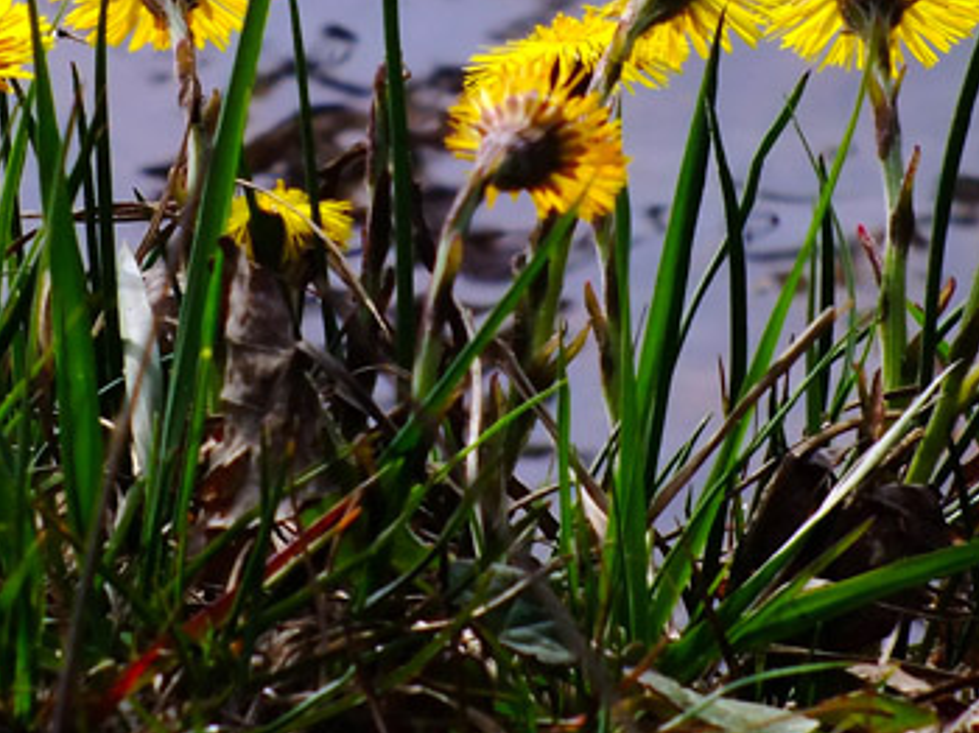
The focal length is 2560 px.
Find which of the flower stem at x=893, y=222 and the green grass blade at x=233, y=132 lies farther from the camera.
The flower stem.

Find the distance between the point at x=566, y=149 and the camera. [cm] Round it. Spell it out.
Thirty-two centimetres.

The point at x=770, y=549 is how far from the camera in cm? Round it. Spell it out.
Thirty-seven centimetres.

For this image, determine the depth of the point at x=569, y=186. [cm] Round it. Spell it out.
Thirty-two centimetres.

